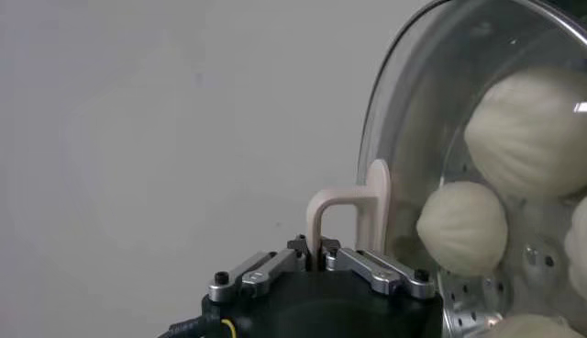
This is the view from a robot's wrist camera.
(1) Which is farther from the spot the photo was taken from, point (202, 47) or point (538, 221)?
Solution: point (202, 47)
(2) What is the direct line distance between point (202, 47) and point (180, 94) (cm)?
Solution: 8.0 cm
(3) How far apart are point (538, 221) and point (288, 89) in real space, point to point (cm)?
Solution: 36.2 cm
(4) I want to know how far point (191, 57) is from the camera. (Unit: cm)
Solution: 46.5 cm
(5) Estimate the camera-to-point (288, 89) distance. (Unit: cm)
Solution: 47.1 cm
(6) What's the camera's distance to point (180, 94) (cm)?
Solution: 47.1 cm
